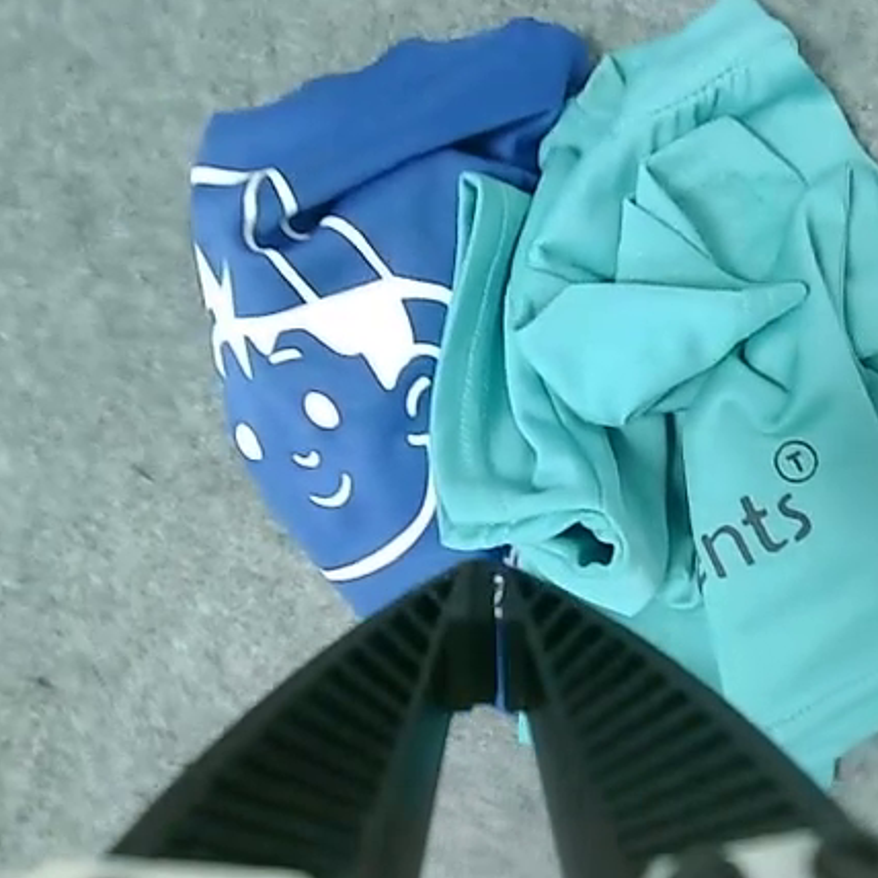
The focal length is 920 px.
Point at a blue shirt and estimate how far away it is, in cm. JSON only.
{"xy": [368, 161], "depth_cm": 26.0}
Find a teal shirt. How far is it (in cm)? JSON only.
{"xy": [716, 345], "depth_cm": 24.7}
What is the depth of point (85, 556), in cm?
32.6
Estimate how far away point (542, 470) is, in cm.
24.8
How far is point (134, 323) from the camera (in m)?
0.331
